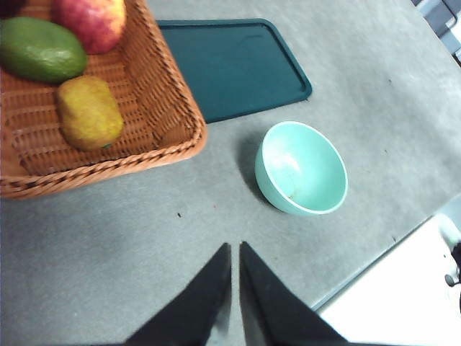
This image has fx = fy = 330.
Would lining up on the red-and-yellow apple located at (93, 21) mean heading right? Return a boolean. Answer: False
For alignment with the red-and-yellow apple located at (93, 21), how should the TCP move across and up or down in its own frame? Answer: Move 140 mm to the left and 97 mm up.
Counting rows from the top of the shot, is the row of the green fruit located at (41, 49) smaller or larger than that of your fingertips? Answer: The row number is smaller for the green fruit located at (41, 49).
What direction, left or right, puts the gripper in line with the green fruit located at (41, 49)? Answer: Left for the green fruit located at (41, 49).
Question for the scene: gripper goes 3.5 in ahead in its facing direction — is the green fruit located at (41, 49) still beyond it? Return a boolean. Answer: True
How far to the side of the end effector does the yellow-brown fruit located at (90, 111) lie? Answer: From here, 131 mm to the left.
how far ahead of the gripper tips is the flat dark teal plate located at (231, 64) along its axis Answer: Approx. 400 mm.
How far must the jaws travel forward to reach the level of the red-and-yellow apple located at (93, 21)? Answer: Looks like 248 mm.
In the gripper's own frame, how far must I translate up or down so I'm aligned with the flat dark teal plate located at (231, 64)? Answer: The up/down offset of the flat dark teal plate located at (231, 64) from the tool axis, in the tool frame, is 53 mm up.
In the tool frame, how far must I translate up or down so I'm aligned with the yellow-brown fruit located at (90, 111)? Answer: The up/down move of the end effector in its own frame that lines it up with the yellow-brown fruit located at (90, 111) is 20 mm up.
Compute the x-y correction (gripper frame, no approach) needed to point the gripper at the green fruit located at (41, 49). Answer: To center the green fruit located at (41, 49) on the tool axis, the gripper moves 175 mm to the left and 72 mm up.
